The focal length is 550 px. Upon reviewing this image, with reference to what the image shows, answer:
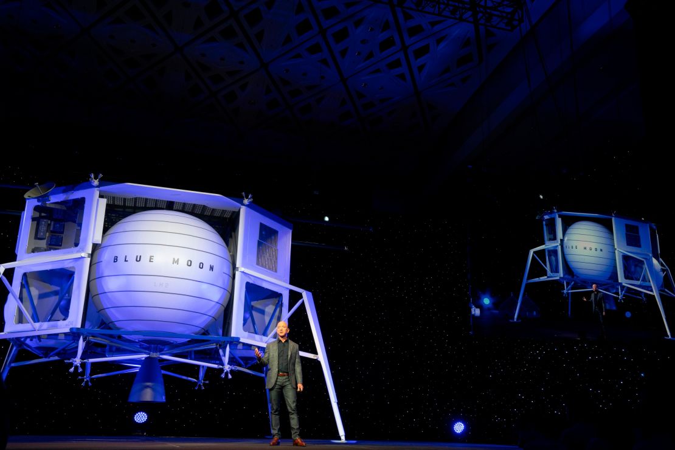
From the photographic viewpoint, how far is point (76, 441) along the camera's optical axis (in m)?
6.75

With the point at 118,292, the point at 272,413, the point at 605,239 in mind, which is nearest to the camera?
the point at 118,292

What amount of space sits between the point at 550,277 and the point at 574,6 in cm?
435

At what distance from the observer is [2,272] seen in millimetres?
7047

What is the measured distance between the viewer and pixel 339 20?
938 centimetres

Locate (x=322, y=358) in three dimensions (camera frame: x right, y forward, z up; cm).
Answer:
(-23, 830, -202)

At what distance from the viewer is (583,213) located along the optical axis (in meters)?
9.13

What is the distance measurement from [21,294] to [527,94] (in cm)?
868

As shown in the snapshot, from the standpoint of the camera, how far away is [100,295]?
259 inches

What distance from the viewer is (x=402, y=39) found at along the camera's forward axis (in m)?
9.78

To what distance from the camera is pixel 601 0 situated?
8016 millimetres

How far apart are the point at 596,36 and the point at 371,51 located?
3.77 metres

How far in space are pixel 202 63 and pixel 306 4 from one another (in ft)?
8.06

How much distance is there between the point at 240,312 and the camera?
23.7 ft

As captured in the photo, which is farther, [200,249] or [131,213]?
[131,213]

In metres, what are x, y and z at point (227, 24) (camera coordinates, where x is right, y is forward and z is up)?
(-1.90, 9.43, 3.45)

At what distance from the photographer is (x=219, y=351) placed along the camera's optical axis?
24.0ft

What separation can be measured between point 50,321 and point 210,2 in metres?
5.64

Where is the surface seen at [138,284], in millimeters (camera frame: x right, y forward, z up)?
(-2255, 6227, -680)

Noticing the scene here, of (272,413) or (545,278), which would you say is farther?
(545,278)

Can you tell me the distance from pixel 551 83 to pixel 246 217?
5.73 m

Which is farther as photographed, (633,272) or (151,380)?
(633,272)

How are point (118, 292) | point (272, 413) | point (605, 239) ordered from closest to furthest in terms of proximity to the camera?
1. point (118, 292)
2. point (272, 413)
3. point (605, 239)
